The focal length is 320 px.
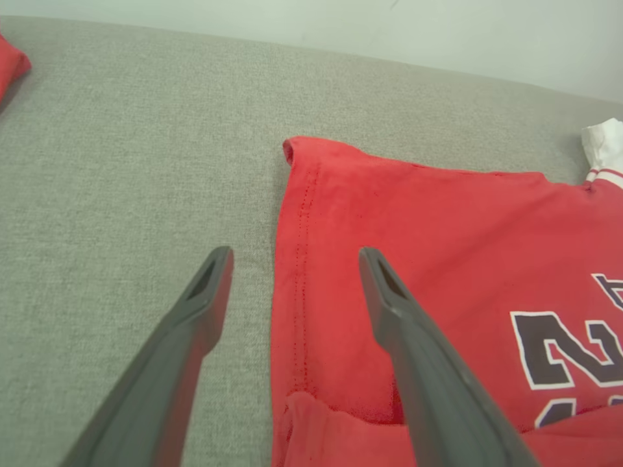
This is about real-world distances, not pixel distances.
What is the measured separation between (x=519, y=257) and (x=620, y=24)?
59.5cm

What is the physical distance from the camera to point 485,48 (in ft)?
1.726

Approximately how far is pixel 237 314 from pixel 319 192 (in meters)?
0.087

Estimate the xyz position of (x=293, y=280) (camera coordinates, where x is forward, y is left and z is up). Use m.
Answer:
(0.170, 0.009, -0.025)

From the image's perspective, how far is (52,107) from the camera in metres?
0.198

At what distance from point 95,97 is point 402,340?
0.831ft

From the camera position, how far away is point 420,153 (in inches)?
9.98

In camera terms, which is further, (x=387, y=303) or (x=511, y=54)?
(x=511, y=54)

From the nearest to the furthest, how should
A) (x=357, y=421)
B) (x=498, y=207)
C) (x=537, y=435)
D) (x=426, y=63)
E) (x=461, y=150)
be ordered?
(x=357, y=421) < (x=537, y=435) < (x=498, y=207) < (x=461, y=150) < (x=426, y=63)

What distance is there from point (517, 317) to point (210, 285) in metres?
0.188

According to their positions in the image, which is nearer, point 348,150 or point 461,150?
point 348,150

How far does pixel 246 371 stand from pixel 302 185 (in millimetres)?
107

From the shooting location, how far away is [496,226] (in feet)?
0.742

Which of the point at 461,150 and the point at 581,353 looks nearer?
the point at 581,353

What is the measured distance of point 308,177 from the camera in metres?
0.196

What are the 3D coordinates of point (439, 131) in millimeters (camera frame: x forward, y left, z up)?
(277, -108, 87)

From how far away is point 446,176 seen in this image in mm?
238

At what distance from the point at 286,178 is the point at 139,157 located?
0.094 m

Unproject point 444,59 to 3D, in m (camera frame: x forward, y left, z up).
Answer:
(0.532, -0.221, 0.290)

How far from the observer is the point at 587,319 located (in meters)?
0.210

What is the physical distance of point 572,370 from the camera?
0.626ft

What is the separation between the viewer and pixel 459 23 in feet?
1.590

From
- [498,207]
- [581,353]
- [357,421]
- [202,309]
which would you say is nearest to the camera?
[202,309]
